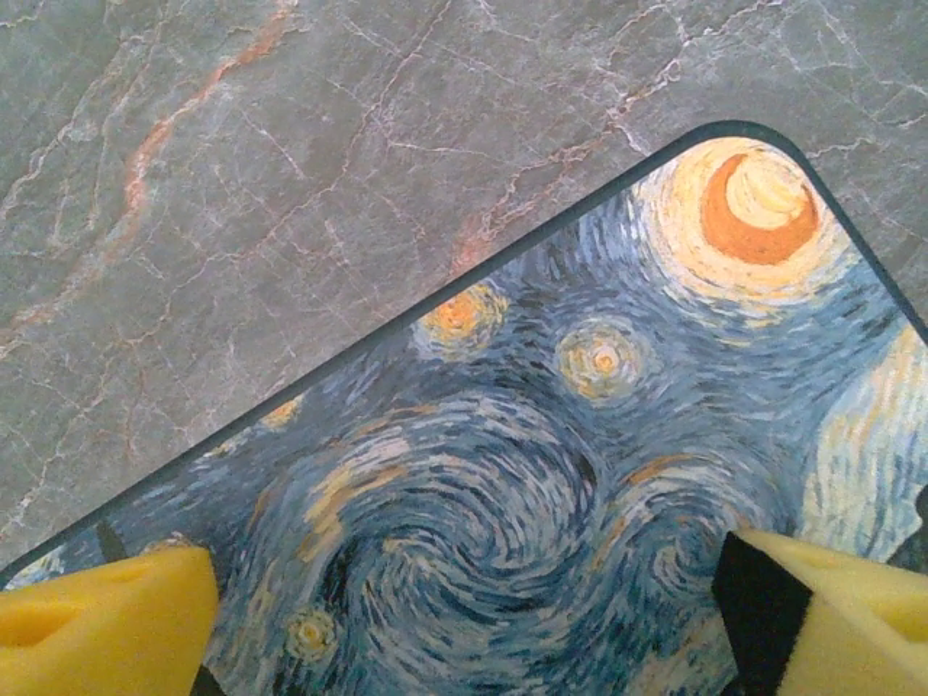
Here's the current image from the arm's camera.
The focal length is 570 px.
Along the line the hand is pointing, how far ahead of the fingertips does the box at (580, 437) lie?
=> 1.3 centimeters.
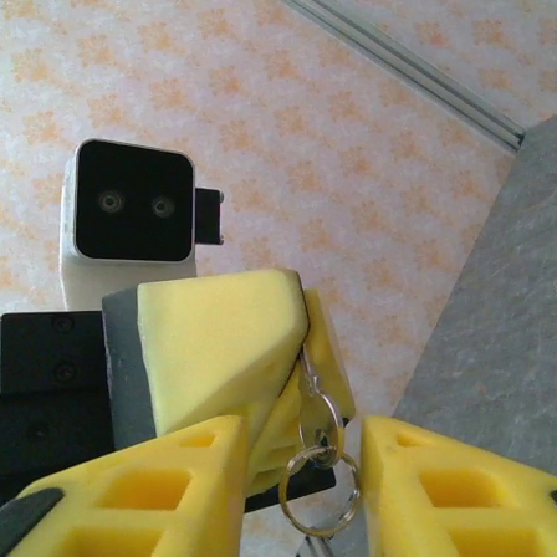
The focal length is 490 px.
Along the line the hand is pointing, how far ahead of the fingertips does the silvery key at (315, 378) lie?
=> 1.0 centimeters.
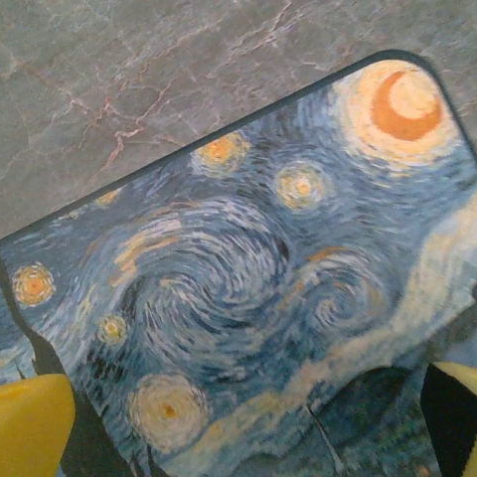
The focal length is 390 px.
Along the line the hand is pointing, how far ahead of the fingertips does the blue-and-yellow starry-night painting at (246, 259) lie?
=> 2.9 centimeters.
